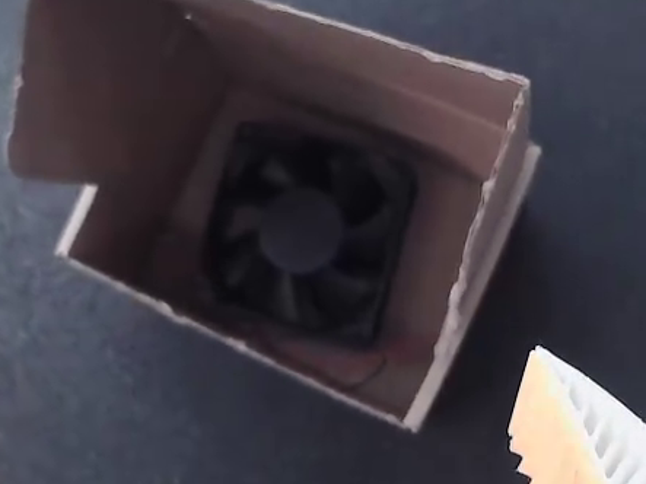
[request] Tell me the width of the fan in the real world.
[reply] 93mm
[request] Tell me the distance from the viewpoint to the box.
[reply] 327mm
